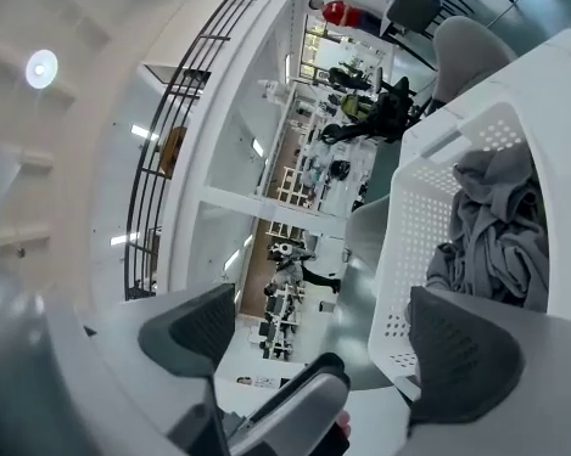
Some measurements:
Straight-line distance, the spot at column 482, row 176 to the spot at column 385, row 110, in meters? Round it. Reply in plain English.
Just about 1.6 m.
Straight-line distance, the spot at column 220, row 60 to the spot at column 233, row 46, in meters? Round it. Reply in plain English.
Just about 0.3 m.
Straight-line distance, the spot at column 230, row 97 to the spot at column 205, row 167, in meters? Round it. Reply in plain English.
Just about 1.1 m.
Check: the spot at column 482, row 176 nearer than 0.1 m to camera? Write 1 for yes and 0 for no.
0
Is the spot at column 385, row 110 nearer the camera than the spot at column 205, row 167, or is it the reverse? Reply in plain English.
The spot at column 385, row 110, it seems.
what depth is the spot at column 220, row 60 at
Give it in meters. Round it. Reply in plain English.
I'd estimate 2.2 m.
